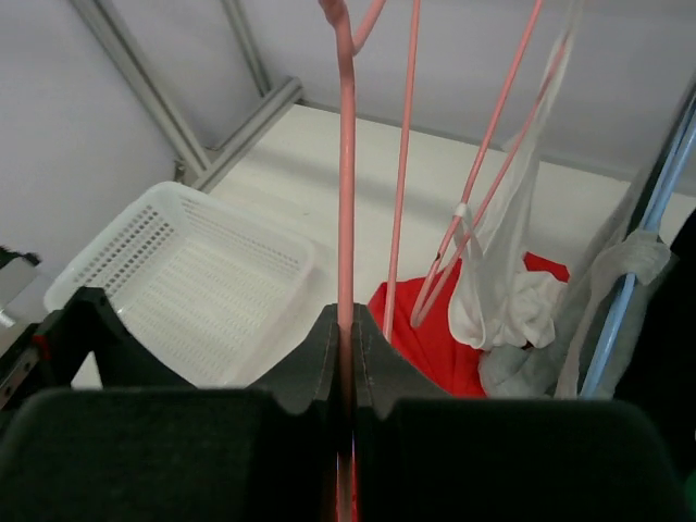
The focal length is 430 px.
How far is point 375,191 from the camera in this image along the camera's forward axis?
74.1 centimetres

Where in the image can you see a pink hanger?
[345, 164]

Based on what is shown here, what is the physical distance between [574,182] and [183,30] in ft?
2.403

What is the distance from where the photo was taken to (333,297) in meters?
0.636

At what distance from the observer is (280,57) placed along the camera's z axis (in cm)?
89.0

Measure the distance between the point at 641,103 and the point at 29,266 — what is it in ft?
2.371

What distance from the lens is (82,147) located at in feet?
2.193

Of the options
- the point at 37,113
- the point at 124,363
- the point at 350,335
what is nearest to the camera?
the point at 350,335

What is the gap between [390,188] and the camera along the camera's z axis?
73.7 cm

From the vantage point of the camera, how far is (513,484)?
29 millimetres

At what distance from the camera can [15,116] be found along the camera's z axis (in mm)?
583

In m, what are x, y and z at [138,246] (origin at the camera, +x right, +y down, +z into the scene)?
(-0.345, -0.033, 0.692)

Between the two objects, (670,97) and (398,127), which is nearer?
(670,97)

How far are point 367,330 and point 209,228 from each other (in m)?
0.631

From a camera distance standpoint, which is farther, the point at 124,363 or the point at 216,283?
the point at 216,283

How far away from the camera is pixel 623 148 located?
0.650 metres

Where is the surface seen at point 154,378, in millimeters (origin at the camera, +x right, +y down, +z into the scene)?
(-156, 90, 338)
